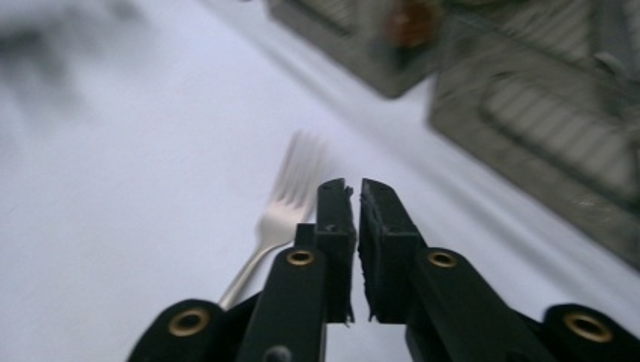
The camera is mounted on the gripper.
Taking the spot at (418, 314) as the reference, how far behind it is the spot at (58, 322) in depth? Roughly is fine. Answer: ~100mm.
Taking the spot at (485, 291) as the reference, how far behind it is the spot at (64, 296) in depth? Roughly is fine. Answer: ~116mm.
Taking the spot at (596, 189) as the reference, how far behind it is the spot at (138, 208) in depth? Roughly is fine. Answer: ~62mm.
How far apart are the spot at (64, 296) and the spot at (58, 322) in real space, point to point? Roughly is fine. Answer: ~13mm.
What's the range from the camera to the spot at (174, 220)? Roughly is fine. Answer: ~189mm.
